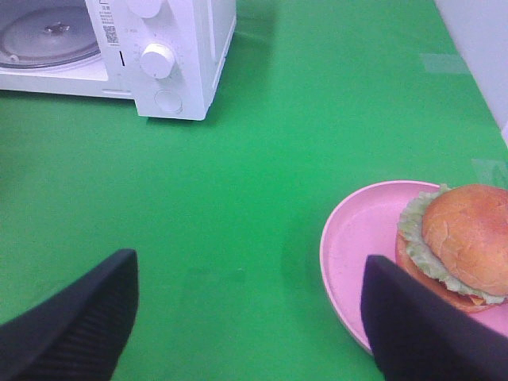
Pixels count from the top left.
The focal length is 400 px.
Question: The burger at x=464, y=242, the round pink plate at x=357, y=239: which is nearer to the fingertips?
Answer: The burger is nearer.

